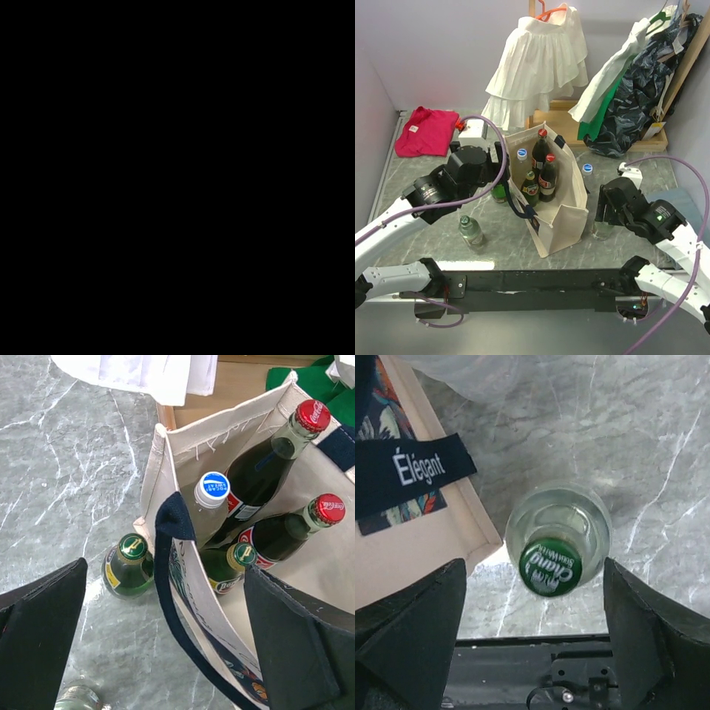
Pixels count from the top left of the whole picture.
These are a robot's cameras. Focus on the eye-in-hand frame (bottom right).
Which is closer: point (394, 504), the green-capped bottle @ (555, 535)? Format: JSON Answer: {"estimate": "green-capped bottle @ (555, 535)"}
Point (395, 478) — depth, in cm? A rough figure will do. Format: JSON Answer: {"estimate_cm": 20}
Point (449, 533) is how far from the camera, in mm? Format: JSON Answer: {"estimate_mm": 266}
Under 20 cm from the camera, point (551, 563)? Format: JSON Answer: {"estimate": true}
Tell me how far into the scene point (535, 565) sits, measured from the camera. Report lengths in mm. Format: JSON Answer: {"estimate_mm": 145}
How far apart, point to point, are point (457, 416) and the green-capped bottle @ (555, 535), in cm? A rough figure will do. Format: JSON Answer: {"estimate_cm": 20}
